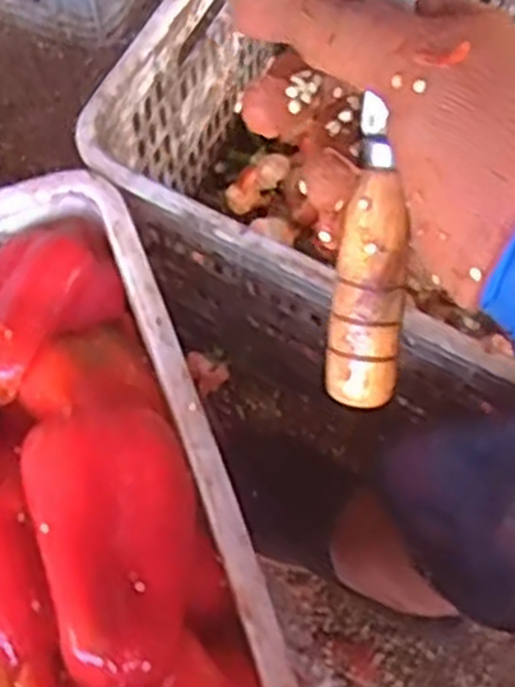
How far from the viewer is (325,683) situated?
0.758 m

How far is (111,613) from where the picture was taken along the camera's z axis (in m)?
0.479

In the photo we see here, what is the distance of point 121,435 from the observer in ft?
1.681

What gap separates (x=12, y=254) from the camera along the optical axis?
1.887 feet

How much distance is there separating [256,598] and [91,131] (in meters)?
0.304

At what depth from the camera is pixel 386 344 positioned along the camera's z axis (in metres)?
0.324

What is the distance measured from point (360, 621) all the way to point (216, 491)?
31.3 cm

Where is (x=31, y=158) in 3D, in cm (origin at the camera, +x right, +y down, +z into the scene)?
(-23.6, -19.2, 91.0)

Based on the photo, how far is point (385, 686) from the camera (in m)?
0.762

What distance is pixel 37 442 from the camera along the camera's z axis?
1.671ft

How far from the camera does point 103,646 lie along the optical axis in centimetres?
47.5

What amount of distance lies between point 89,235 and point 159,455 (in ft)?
0.580

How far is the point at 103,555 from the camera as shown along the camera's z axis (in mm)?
486

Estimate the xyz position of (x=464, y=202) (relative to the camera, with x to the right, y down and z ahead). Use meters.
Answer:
(0.064, -0.044, 0.277)

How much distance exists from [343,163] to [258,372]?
1.701ft

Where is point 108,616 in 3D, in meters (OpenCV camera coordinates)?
(-0.075, 0.134, 0.478)

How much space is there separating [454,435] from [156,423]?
16.5cm

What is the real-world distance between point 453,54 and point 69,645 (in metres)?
0.348
